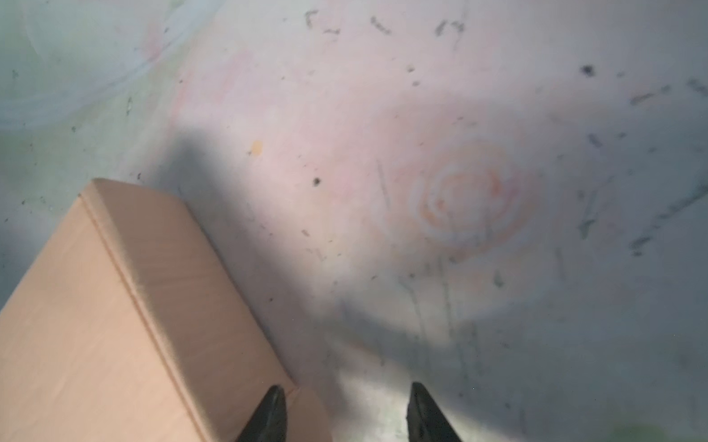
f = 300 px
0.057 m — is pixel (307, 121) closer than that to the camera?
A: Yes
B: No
B
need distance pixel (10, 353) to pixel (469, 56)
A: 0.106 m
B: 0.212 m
B
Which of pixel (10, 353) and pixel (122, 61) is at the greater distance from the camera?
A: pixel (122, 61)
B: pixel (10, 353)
A
